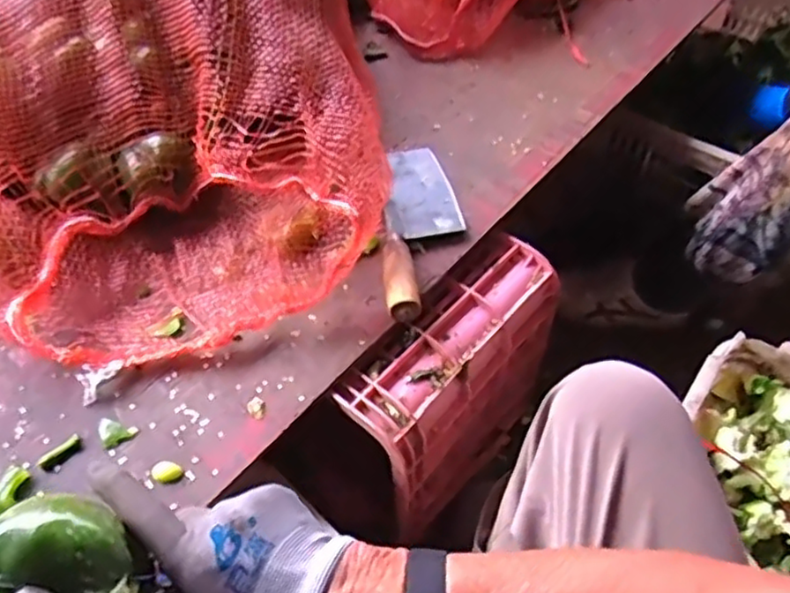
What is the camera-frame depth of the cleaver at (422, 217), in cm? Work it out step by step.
Opposite edges: (425, 147), (411, 322)
Actual size across the view ≈ 18.0 cm
Size in pixels = sqrt((425 - 411)^2 + (322 - 147)^2) = 176 px
Focal length ≈ 670 px
Distance from the camera = focal length * actual size / size in pixels = 670 * 18.0 / 176 = 68.5 cm
